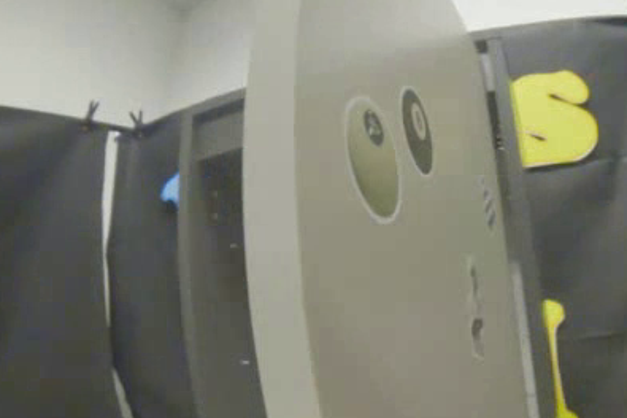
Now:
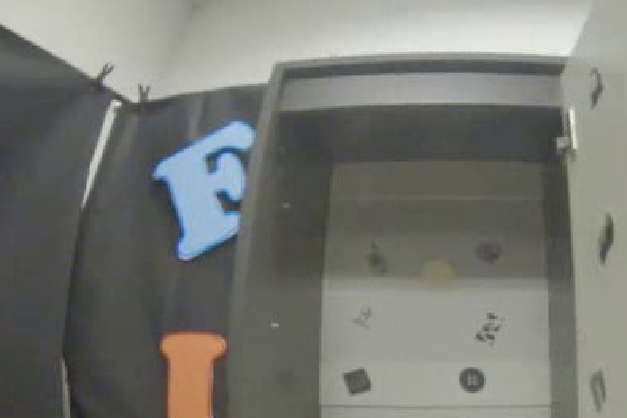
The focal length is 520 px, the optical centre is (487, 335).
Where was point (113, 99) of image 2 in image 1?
[110, 130]
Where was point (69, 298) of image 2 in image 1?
[112, 325]
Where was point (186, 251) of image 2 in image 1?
hidden
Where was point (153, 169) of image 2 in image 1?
[160, 191]
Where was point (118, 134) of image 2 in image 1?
[123, 162]
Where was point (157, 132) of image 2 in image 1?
[158, 154]
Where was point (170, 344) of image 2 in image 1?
hidden
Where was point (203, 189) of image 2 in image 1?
hidden
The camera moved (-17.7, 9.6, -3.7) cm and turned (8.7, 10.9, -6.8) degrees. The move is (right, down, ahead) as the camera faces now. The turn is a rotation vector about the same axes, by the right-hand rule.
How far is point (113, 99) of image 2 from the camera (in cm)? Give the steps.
Match in image 1: (110, 130)
Lens distortion: too large to triangulate
Estimated depth ≈ 101.4 cm
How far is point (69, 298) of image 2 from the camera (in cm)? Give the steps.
Match in image 1: (112, 325)
Lens distortion: too large to triangulate
Estimated depth ≈ 93.8 cm
